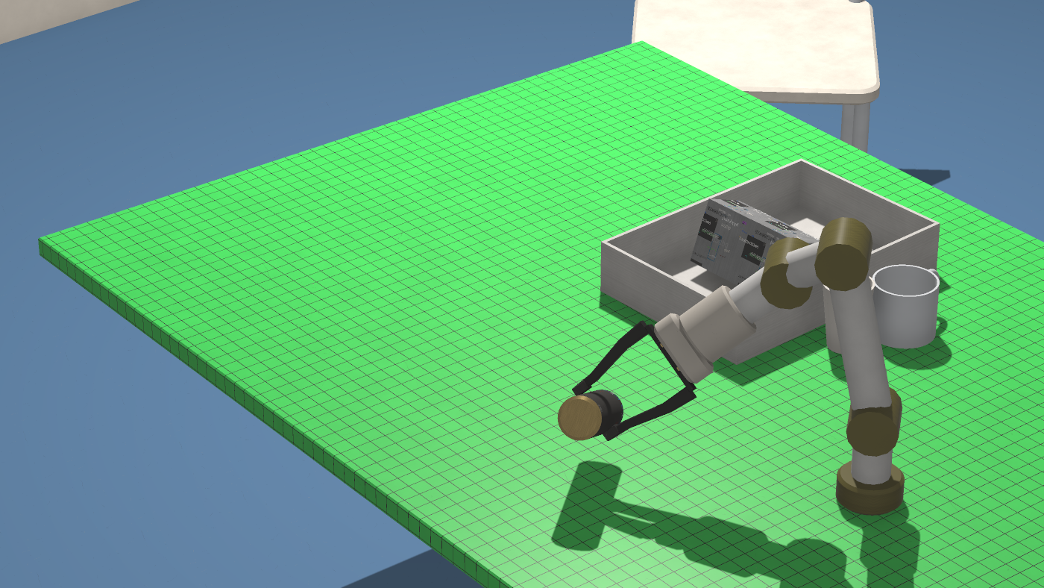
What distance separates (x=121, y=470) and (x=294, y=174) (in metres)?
0.855

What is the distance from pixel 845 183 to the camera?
4036mm

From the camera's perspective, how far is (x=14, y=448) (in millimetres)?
4914

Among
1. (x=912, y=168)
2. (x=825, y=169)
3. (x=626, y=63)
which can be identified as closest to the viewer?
(x=825, y=169)

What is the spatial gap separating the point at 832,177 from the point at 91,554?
54.51 inches

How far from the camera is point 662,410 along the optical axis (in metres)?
3.451

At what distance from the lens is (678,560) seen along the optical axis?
3.355 m

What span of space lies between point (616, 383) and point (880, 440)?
0.435m

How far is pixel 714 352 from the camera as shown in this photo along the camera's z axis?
3423mm

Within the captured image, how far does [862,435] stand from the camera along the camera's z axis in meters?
3.390

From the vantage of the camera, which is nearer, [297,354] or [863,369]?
[863,369]

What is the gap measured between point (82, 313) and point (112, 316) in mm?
58

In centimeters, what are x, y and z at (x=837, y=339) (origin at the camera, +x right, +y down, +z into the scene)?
(40.6, 5.8, 375.8)

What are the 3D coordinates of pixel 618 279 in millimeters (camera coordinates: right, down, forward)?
(128, -19, 3877)

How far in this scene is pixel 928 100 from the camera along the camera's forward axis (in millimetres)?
6113

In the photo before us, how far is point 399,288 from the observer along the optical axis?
3923 mm

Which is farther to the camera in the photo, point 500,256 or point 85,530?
point 85,530

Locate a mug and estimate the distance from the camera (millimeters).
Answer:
[906,305], 3749 millimeters
